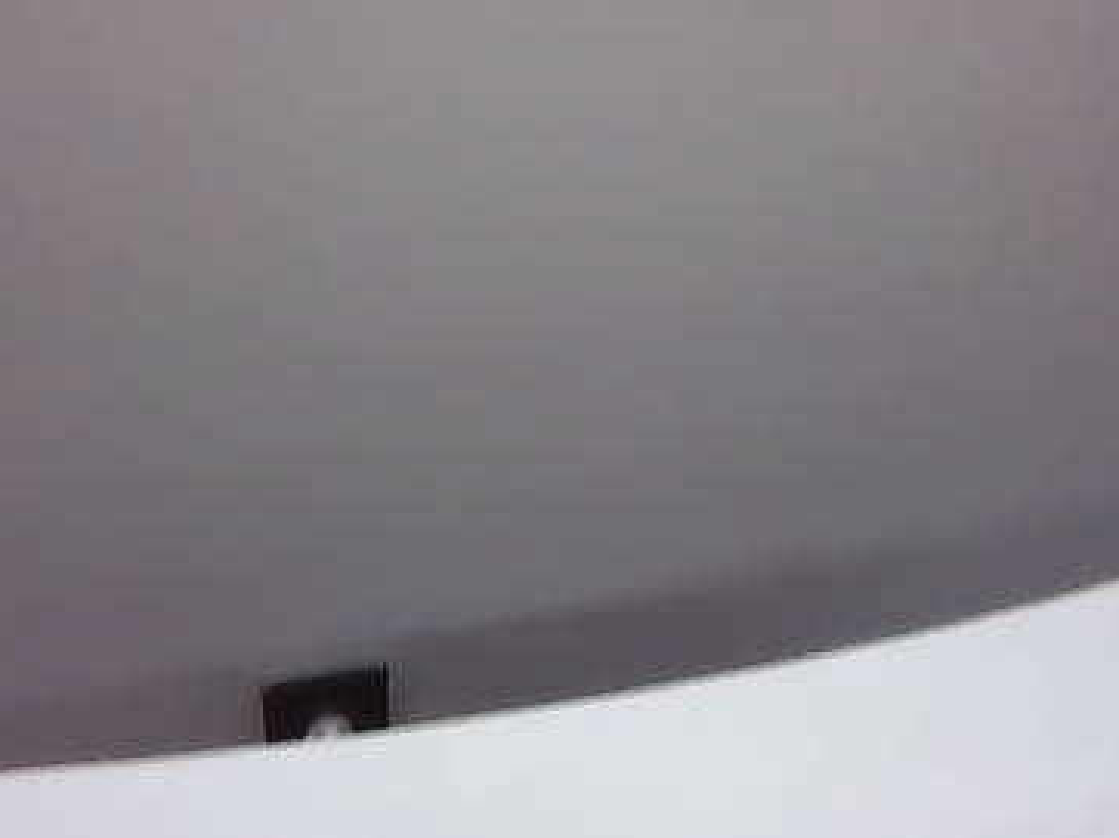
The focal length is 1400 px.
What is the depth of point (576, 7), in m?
0.76
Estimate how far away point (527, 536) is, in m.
0.95
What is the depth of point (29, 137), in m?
0.71
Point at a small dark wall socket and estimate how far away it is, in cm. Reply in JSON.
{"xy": [319, 706], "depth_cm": 96.5}
